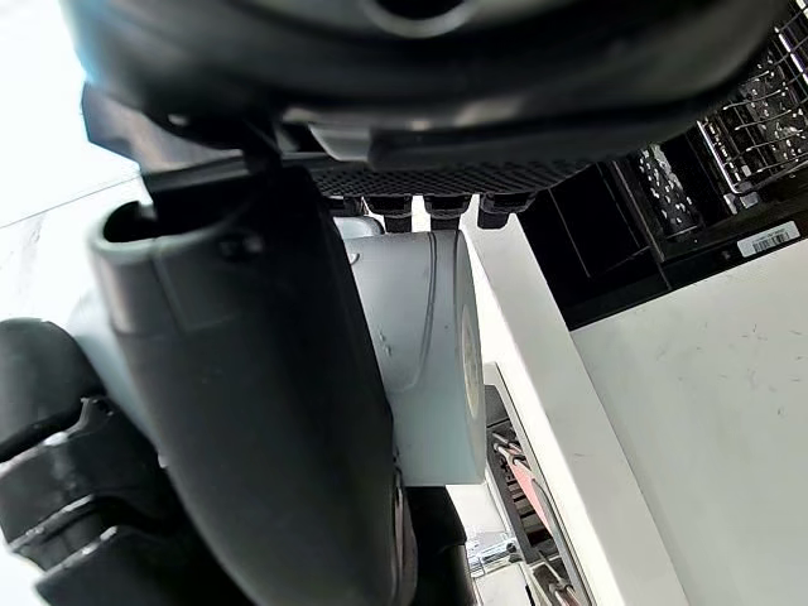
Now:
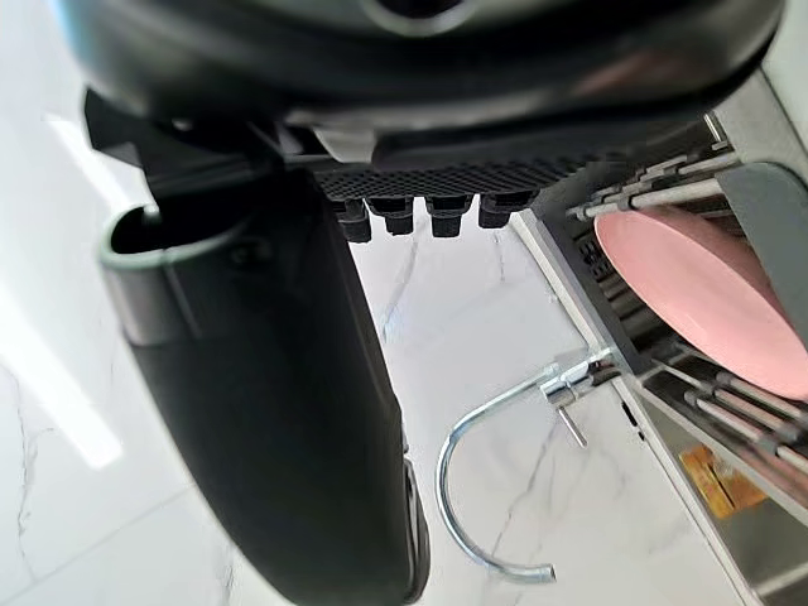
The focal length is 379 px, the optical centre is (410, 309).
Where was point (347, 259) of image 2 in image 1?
on the gripper
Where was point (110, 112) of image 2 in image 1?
on the gripper
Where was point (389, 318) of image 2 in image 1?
hidden
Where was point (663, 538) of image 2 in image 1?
out of view
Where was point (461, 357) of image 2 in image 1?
hidden
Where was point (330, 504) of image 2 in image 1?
on the gripper
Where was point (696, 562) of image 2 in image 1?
out of view
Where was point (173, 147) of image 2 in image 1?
on the gripper
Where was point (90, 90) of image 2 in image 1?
on the gripper
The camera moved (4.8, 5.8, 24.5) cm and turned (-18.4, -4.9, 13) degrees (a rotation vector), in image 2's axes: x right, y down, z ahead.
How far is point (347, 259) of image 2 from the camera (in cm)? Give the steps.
Match in image 1: it moves with the camera, so can't triangulate
Depth by eye ≈ 6.5 cm
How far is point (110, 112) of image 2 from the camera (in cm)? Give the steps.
Match in image 1: it moves with the camera, so can't triangulate
Depth by eye ≈ 4.7 cm
